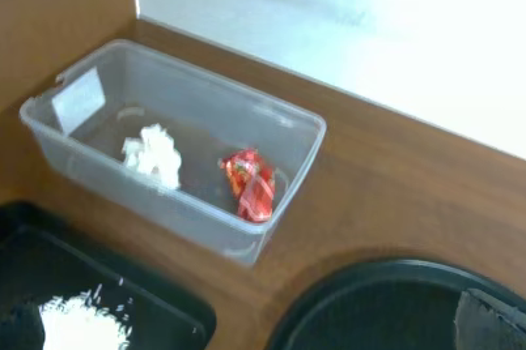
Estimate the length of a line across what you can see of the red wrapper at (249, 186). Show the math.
True span: about 5.3 cm
Opposite edges: (233, 193), (272, 178)
Apparent span = sqrt((272 - 233)^2 + (193 - 178)^2) = 42 px
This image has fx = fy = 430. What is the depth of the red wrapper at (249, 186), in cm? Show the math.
Distance from the camera = focal length * true span / apparent span = 430 * 5.3 / 42 = 54.3 cm
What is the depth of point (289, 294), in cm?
46.2
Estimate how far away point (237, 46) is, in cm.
75.5
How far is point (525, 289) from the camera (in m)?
0.494
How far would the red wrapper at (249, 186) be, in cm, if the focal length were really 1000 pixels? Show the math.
Distance from the camera = focal length * true span / apparent span = 1000 * 5.3 / 42 = 126.2 cm
